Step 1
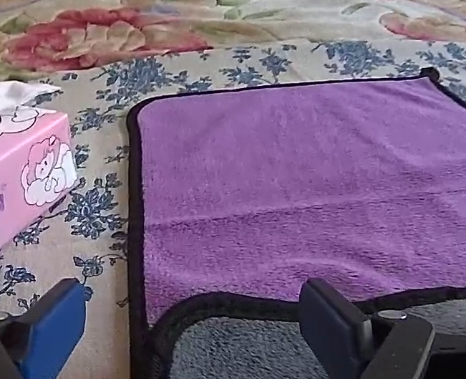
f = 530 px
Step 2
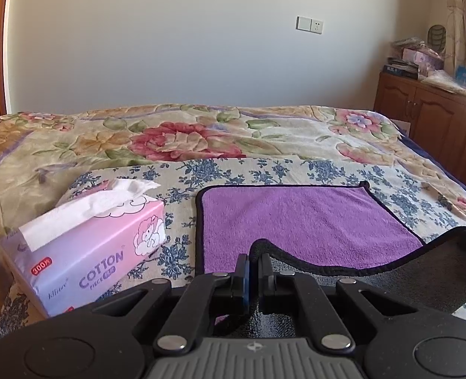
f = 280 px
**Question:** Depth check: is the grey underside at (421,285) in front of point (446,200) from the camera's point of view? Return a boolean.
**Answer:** true

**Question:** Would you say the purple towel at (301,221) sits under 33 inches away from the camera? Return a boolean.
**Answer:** true

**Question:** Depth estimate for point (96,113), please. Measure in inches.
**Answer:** 31.3 inches

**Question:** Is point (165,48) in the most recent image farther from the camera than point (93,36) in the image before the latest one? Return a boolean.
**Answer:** true

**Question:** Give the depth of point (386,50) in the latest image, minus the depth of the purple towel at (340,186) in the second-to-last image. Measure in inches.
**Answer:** 47.7 inches

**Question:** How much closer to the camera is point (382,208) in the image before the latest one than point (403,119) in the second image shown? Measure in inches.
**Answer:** 45.2 inches

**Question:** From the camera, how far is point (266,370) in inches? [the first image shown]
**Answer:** 7.4 inches

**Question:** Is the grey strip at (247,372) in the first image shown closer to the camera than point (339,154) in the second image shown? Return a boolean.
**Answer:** true

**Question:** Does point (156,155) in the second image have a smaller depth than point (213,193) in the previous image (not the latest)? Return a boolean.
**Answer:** false

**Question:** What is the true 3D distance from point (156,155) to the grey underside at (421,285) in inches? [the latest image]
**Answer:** 20.6 inches

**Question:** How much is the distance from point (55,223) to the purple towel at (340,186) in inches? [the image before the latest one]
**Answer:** 6.7 inches

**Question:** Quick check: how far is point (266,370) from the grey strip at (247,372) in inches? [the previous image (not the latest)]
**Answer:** 0.3 inches

